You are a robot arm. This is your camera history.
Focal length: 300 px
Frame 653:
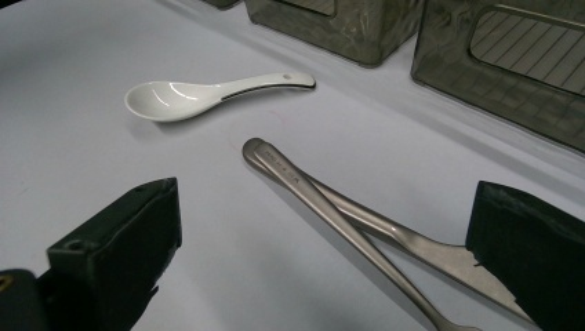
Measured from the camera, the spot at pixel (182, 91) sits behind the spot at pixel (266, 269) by 0.089 meters.
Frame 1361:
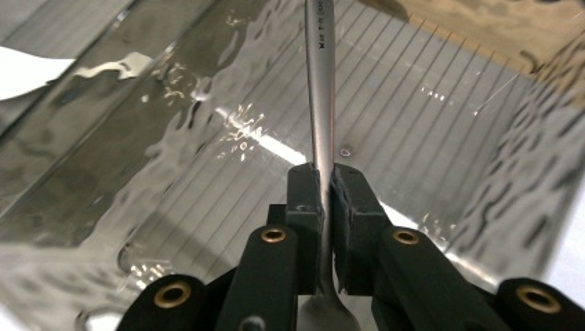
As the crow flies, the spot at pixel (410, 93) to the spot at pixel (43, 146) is 0.196 meters.
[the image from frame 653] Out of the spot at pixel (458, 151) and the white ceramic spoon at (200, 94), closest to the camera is the spot at pixel (458, 151).
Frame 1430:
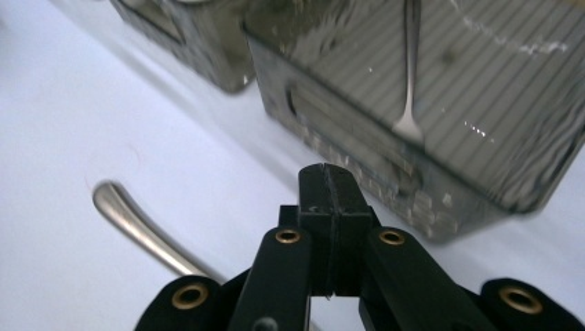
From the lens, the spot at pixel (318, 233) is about 0.075 meters away.
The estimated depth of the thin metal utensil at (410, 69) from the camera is 0.225 meters.
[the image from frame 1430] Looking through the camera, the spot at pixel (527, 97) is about 0.208 meters away.
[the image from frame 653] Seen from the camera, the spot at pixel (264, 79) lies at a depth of 0.225 meters.
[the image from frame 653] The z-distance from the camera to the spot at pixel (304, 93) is 0.219 meters.
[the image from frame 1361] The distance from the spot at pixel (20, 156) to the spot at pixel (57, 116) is 0.020 meters.
